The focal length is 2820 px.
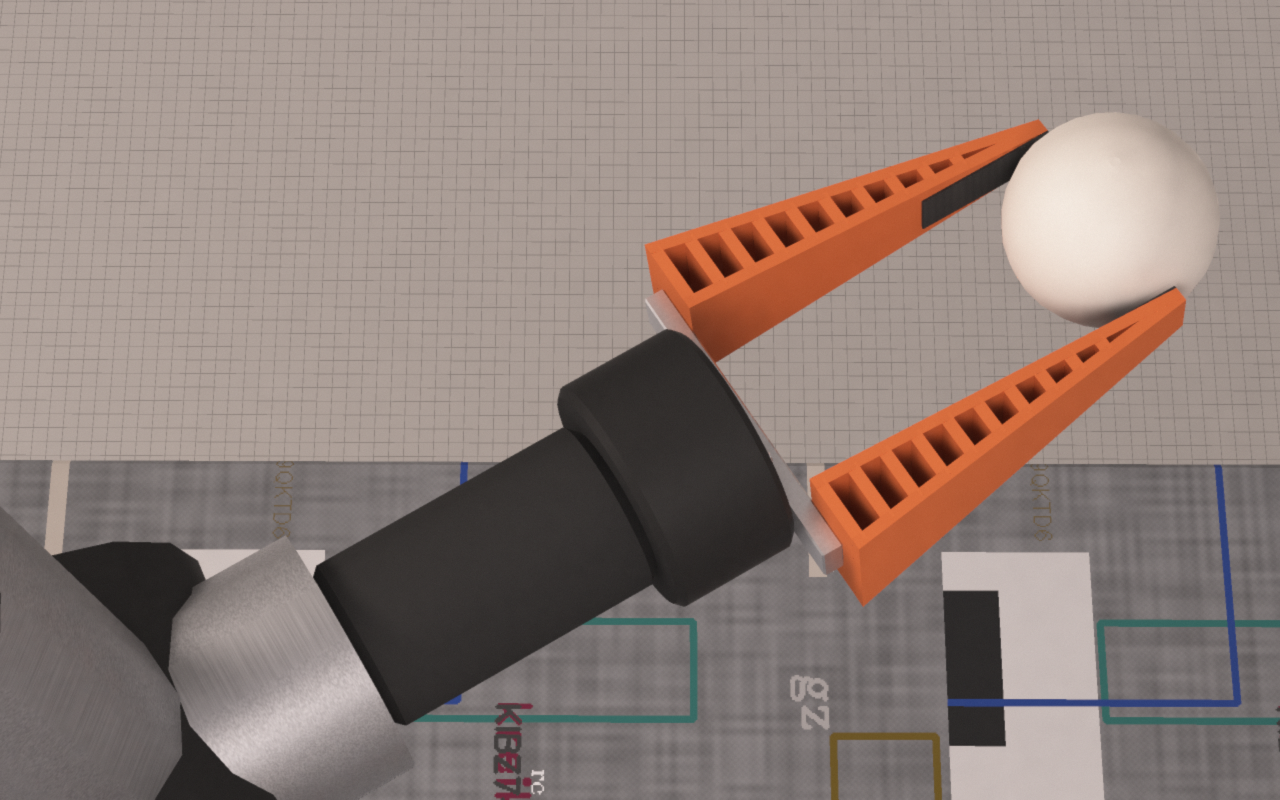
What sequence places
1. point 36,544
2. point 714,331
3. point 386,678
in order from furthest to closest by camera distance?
point 714,331 → point 386,678 → point 36,544

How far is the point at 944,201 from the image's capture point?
29.44 inches

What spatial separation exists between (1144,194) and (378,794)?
0.373m

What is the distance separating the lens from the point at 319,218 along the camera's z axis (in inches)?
67.93

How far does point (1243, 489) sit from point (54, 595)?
52.1 centimetres

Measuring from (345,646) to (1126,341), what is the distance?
0.211 m

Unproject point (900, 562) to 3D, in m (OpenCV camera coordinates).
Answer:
(0.066, 0.041, 0.711)

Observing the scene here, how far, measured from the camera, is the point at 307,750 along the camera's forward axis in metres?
0.672

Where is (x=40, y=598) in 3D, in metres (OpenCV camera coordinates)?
(-0.127, 0.042, 0.596)

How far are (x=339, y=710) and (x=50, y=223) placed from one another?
1106mm

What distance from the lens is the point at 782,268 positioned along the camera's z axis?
73.1cm

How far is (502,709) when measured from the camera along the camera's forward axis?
0.967 metres

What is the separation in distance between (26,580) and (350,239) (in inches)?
44.84

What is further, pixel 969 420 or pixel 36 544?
pixel 969 420

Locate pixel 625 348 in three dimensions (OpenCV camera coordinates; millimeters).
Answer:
(-9, -31, 1693)

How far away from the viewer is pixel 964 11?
1.783 m

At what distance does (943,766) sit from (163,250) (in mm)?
880

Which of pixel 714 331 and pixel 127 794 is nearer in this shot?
pixel 127 794

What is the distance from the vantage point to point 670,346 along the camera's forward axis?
70.5cm

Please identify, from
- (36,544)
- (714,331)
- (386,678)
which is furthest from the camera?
(714,331)

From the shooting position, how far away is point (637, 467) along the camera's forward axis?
68.6 centimetres

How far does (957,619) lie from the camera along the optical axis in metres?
0.980
